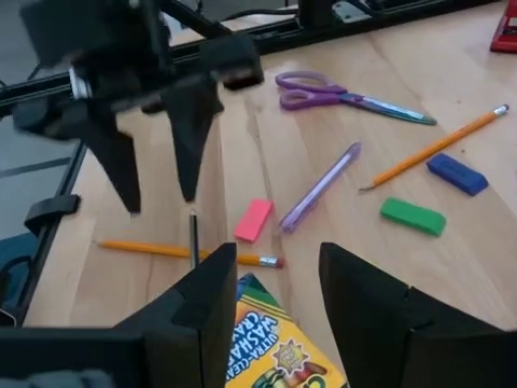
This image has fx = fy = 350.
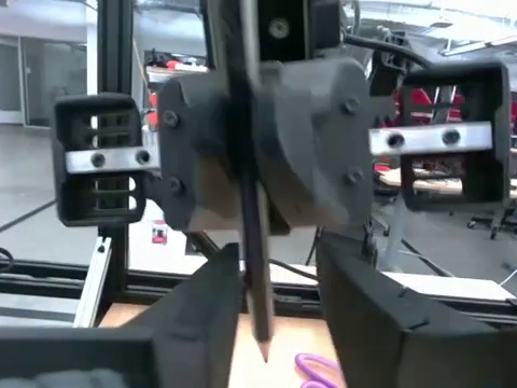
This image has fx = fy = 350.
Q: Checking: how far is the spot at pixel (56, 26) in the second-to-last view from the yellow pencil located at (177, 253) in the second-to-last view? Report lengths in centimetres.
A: about 19.5 cm
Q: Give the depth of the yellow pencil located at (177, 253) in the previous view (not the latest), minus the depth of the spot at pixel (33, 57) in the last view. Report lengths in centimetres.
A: -407.0 cm
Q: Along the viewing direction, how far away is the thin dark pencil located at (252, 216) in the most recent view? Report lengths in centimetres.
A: about 10.5 cm
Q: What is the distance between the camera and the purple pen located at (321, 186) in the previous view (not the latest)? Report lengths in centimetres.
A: about 33.2 cm
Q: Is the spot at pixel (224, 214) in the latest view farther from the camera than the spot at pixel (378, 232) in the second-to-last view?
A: no
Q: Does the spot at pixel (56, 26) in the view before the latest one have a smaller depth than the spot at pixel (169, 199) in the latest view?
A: no
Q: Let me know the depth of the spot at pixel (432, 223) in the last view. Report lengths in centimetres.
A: about 390.9 cm
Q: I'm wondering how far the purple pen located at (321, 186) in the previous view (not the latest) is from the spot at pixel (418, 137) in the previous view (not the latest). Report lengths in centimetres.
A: about 12.0 cm
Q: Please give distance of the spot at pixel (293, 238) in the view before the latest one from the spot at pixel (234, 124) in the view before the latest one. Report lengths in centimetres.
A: about 19.2 cm
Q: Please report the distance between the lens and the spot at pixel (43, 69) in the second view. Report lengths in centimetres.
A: about 442.4 cm
